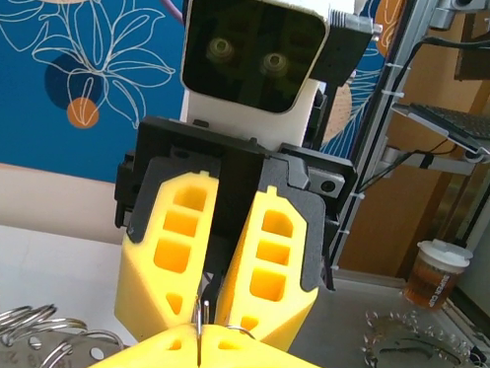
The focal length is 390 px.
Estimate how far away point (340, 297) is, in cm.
79.0
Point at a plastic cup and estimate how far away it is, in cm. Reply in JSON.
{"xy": [443, 260], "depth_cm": 75.6}
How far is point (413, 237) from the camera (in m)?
1.056
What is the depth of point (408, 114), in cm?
66.0
